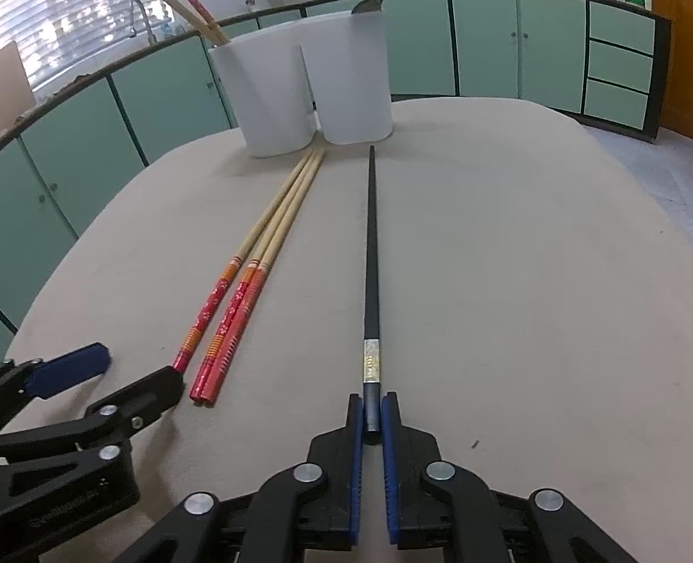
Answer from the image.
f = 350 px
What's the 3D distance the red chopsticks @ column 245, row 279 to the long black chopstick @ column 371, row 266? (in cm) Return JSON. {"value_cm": 6.9}
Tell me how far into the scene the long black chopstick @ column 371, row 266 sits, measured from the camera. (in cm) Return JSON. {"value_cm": 17.5}
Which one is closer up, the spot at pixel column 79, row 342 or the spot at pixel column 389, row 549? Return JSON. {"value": "spot at pixel column 389, row 549"}
